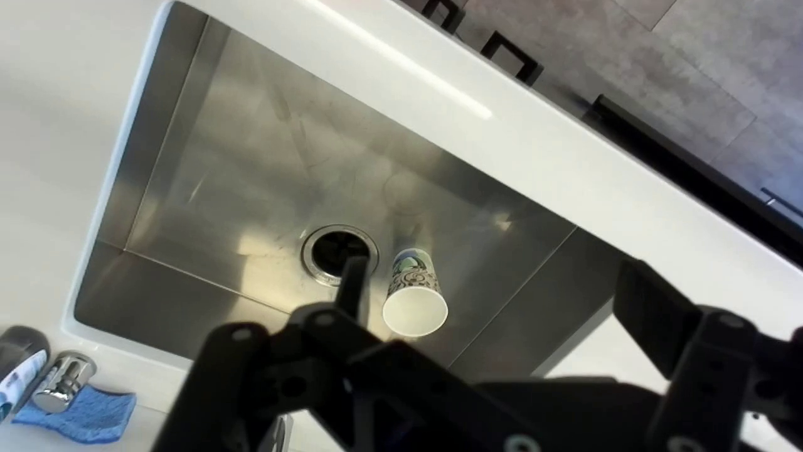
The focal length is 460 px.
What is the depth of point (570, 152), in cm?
45.5
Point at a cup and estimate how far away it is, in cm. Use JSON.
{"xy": [414, 309], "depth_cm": 66.3}
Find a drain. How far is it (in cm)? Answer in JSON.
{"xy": [339, 242], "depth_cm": 69.3}
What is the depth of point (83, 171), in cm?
44.5
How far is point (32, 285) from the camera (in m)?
0.509
